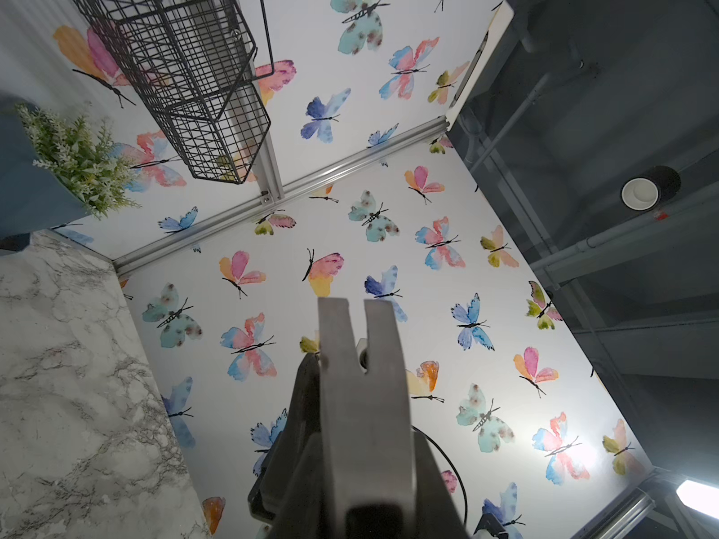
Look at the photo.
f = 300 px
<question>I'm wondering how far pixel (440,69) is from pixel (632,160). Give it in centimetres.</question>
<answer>199.7 cm</answer>
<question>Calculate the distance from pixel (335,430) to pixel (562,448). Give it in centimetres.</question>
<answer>87.8 cm</answer>
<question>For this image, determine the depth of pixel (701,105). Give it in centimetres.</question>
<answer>161.3 cm</answer>
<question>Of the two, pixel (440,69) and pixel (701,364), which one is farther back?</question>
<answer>pixel (701,364)</answer>
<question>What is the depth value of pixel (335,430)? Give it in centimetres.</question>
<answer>6.5 cm</answer>
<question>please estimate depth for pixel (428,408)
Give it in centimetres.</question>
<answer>70.5 cm</answer>
